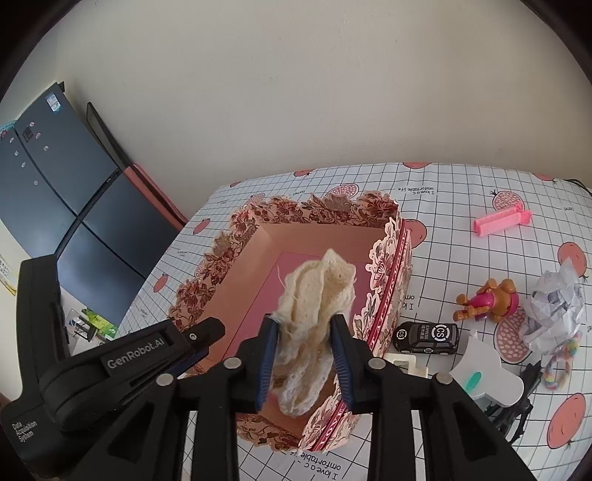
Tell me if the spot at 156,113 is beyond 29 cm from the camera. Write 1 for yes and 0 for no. 1
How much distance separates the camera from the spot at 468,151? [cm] 35 cm.
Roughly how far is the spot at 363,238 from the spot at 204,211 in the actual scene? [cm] 64 cm.
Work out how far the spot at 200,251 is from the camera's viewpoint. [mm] 564 mm.
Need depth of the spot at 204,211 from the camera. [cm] 73 cm.
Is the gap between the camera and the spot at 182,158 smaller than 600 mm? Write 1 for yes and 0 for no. 0
